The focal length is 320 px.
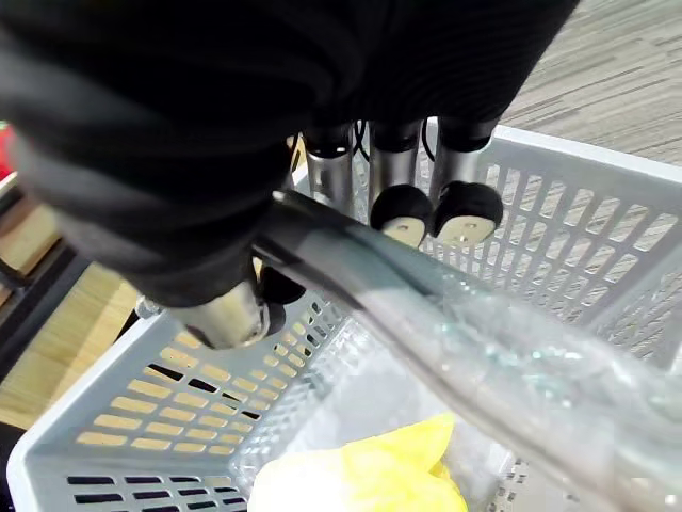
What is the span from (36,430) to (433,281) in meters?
0.263

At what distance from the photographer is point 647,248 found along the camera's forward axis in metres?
0.198

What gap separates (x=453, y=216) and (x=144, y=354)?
0.220 meters

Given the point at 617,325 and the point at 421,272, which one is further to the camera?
the point at 617,325

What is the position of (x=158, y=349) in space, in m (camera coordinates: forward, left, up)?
(0.230, 0.125, -0.058)

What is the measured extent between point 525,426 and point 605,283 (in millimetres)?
223

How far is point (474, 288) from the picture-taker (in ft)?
0.239

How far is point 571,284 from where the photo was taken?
0.241m

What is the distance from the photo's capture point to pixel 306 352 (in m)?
0.352

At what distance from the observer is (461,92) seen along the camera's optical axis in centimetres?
7.6

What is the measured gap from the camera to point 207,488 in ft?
0.921

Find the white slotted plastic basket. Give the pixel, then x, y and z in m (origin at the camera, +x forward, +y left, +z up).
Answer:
(161, 395), at (0.244, 0.130, -0.096)

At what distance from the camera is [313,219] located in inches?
3.43

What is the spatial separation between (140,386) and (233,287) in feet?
0.667

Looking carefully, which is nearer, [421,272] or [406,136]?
[421,272]

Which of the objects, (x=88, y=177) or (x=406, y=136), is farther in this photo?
(x=406, y=136)

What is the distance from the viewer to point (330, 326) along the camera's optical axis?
360 mm

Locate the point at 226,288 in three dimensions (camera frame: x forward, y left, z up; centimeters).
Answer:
(7.9, 2.6, -0.5)
